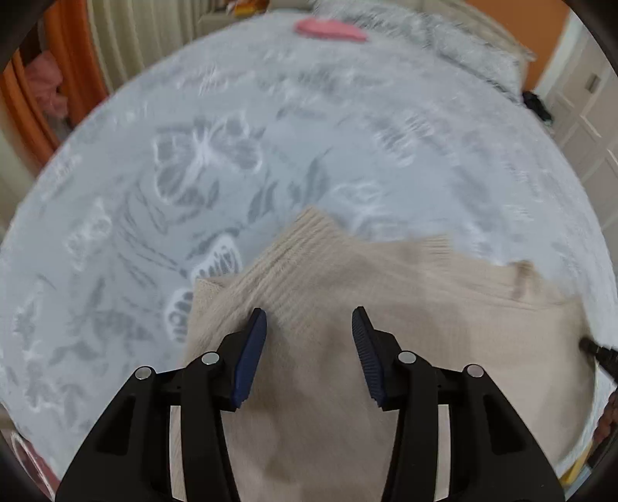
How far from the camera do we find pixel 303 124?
0.251m

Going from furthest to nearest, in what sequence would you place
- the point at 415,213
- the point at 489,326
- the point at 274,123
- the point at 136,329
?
the point at 274,123 > the point at 415,213 > the point at 489,326 > the point at 136,329

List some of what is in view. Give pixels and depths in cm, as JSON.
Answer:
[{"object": "butterfly-print bedspread", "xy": [231, 162], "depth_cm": 20.9}]

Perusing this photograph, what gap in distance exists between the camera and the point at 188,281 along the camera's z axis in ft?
0.506

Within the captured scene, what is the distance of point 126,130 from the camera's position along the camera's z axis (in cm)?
22.5

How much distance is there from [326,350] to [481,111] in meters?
0.686

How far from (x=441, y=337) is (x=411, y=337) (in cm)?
2.8

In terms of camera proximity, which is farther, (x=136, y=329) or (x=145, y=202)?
(x=145, y=202)

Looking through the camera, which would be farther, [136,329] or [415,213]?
[415,213]

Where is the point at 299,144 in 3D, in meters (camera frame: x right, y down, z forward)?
(-0.009, -0.112, 0.232)

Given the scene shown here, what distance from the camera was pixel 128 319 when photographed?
0.133 metres

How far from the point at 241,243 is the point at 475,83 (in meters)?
1.131

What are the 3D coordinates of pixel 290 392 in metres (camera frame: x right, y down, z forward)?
(-0.011, 0.085, 0.125)

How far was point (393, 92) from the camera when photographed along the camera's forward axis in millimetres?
345

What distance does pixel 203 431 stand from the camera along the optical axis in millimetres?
44

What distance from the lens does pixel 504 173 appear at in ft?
0.952

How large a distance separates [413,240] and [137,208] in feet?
0.805

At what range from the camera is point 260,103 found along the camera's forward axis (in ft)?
0.872
